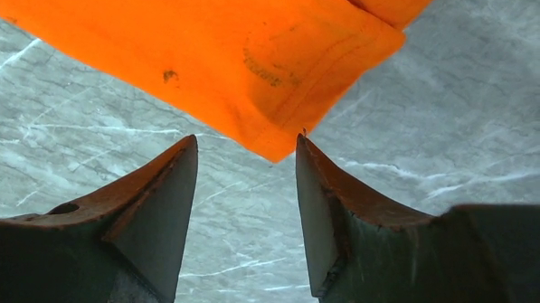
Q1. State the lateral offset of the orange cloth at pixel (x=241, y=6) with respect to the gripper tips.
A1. 0.2 centimetres left

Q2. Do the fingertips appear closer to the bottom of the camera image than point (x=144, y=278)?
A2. No

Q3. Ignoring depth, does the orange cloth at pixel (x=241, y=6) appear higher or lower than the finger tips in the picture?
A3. Higher

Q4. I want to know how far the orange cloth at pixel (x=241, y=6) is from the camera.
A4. Roughly 15.8 centimetres

